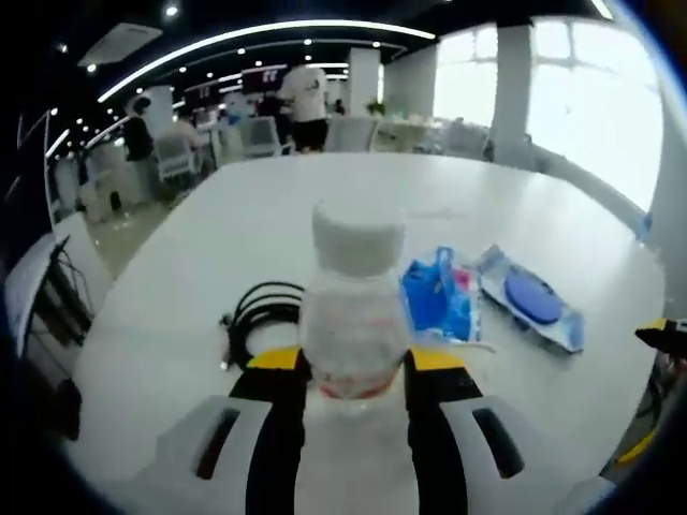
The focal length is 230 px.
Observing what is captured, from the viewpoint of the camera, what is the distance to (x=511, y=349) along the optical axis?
19.8 centimetres

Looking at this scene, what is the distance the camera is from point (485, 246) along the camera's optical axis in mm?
365

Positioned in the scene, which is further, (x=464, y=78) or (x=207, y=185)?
(x=464, y=78)

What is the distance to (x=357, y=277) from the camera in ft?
0.25

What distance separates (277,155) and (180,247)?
198.7 cm

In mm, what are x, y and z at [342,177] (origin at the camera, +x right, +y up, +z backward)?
(-27, 213, -631)

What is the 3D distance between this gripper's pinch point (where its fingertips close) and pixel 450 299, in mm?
157

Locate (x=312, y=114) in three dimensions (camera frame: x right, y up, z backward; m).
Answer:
(-0.420, 1.462, -2.082)

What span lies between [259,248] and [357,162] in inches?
22.21

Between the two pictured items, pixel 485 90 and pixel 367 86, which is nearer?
pixel 485 90

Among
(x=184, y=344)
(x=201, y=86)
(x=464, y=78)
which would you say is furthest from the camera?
(x=464, y=78)

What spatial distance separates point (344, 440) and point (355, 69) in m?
5.96

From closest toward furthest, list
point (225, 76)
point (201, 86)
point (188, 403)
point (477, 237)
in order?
point (188, 403) < point (477, 237) < point (201, 86) < point (225, 76)

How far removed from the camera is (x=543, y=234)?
0.42 m

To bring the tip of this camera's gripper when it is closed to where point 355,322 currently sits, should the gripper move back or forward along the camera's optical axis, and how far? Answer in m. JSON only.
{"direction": "back", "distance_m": 0.041}

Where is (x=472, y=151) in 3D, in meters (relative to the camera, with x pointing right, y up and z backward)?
(1.344, 1.115, -2.112)

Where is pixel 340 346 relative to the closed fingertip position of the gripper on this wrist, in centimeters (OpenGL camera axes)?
(-0.2, 1.3, 3.9)

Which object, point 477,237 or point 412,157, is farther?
point 412,157

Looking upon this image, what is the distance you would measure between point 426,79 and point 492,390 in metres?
5.12

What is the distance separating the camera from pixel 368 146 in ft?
5.25

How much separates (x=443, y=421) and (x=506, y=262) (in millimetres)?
341

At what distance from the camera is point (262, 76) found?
2.08 meters

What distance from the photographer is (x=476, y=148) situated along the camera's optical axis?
2.08 m

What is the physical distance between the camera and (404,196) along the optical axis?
52.4 cm

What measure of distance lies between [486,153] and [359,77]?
4.01 meters

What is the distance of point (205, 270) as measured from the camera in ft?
0.97

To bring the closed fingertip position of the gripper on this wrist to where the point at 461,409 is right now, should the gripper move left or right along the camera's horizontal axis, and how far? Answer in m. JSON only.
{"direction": "right", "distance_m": 0.035}
